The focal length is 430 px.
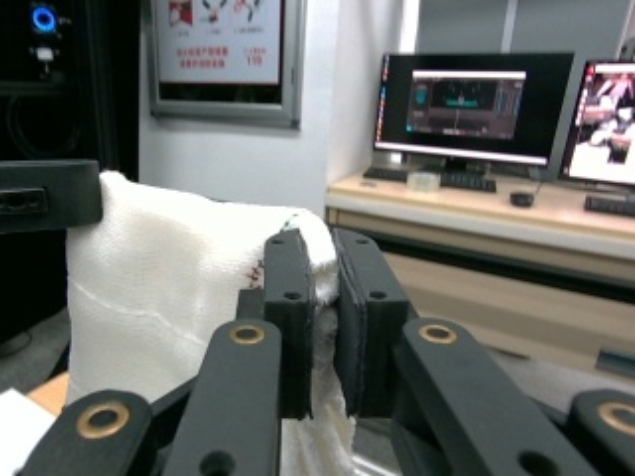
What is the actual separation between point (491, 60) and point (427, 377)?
64.24 inches

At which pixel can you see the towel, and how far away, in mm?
[157,288], 156 mm

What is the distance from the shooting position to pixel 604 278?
2.816 ft

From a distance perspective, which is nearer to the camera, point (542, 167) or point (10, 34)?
point (10, 34)

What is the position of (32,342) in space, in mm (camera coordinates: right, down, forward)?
(-1185, 435, 1687)

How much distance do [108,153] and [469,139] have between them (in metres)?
1.248

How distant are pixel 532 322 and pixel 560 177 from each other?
495 millimetres

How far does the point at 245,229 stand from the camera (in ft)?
0.418

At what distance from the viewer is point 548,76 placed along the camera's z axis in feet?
4.636

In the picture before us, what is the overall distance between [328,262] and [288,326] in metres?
0.025

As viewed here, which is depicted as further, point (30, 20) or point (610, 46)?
point (610, 46)

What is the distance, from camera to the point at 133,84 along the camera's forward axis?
1.422 metres

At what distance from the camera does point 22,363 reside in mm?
1560

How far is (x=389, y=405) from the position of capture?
8.2 centimetres

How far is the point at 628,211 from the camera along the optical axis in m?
1.233

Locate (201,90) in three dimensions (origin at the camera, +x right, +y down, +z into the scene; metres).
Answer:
(-0.409, -0.520, 1.483)

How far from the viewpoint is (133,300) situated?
6.29 inches

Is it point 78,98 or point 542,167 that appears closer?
point 78,98
